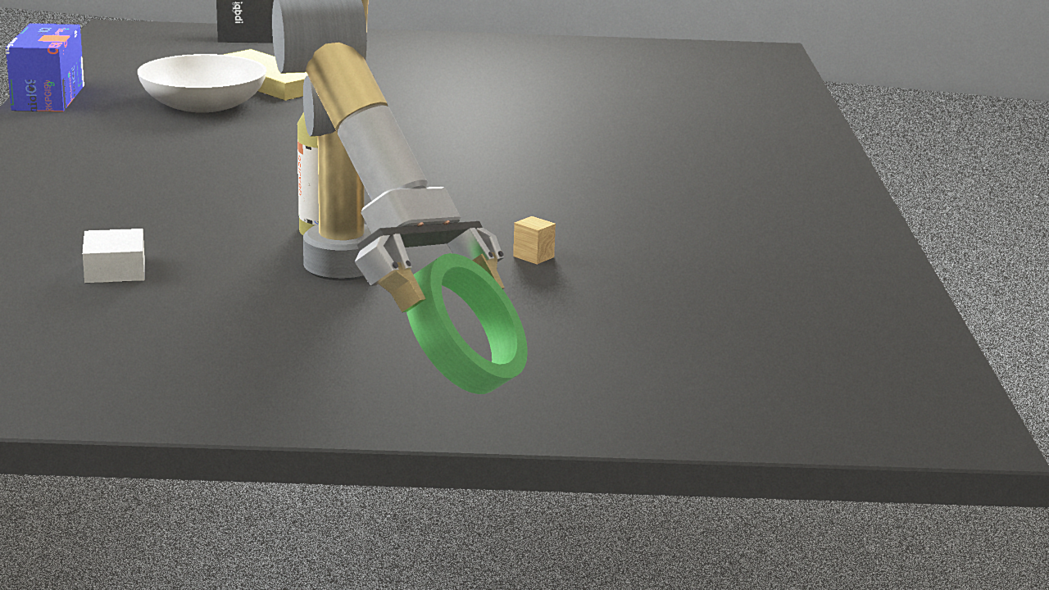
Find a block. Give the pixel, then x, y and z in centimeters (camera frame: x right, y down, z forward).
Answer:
(533,239), at (0.9, -5.2, 160.2)

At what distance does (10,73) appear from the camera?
1996 mm

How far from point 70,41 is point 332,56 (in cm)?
95.6

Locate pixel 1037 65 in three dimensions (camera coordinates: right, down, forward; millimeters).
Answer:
(1517, -677, 5038)

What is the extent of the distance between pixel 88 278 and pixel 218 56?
65.1cm

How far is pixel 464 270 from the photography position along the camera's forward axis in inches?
46.65

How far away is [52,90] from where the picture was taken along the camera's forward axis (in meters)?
2.00

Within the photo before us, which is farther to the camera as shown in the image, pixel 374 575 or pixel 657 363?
pixel 374 575

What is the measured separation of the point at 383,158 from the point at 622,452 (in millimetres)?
283

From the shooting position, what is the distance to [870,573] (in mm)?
2561

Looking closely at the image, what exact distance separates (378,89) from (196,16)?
14.966 ft

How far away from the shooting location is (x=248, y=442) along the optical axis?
49.44 inches

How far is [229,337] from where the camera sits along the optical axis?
4.690ft

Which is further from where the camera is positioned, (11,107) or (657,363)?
(11,107)

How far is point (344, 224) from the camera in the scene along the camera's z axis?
154.6 centimetres

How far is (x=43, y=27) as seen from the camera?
81.67 inches

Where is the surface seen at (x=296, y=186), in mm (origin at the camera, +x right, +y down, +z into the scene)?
(-240, -114, 1794)

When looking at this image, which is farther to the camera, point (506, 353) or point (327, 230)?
point (327, 230)
